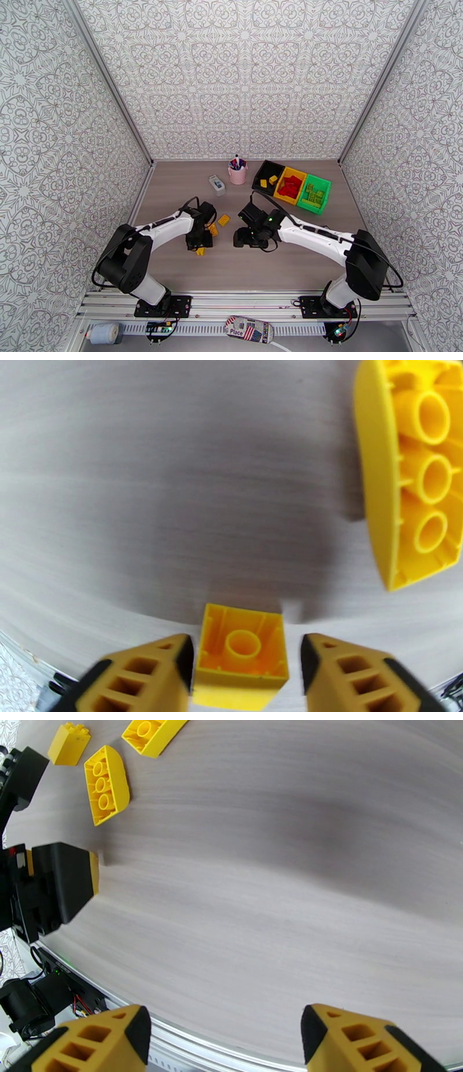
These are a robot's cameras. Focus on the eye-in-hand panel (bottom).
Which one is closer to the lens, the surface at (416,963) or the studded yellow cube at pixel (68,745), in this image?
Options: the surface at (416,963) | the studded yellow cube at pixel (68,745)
the surface at (416,963)
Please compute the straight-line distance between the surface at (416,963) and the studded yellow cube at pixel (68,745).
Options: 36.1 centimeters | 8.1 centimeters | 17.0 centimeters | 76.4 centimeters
36.1 centimeters
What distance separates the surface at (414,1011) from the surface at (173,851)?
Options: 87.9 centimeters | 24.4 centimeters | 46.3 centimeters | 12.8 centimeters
24.4 centimeters
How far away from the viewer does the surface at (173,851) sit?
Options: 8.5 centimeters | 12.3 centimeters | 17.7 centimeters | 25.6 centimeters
17.7 centimeters
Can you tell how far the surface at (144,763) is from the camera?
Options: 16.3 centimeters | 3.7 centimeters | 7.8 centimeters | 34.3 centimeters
16.3 centimeters
